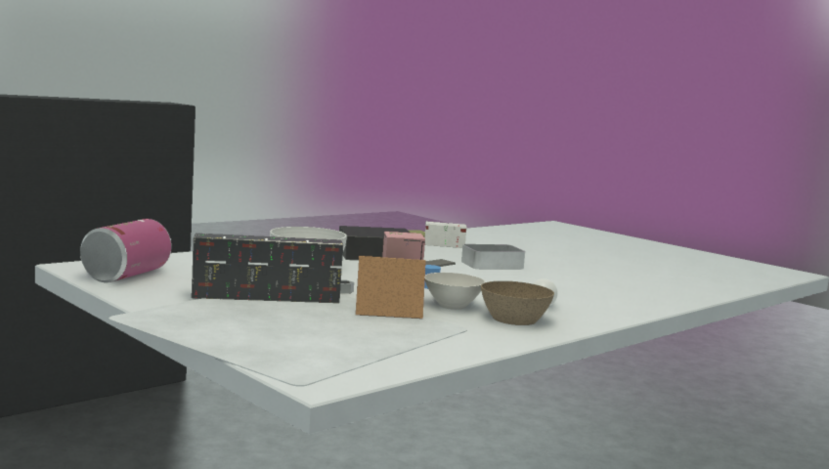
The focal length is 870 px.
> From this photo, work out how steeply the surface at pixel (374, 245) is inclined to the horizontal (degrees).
90
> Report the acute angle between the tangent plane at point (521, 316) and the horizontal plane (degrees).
60
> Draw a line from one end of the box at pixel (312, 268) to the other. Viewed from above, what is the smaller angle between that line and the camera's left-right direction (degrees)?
9
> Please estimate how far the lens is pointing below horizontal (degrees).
10
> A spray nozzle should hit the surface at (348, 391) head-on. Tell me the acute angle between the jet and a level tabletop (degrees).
88
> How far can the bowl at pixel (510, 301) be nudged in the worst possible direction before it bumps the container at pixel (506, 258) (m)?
0.260
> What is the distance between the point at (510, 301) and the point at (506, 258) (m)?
0.370
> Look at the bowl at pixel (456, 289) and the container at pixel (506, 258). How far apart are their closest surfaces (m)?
0.225
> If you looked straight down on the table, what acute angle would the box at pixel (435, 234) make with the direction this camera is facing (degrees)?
90
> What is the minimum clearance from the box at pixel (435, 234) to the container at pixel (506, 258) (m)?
0.110
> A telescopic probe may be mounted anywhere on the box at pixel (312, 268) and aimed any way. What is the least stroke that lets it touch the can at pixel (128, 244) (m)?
0.090
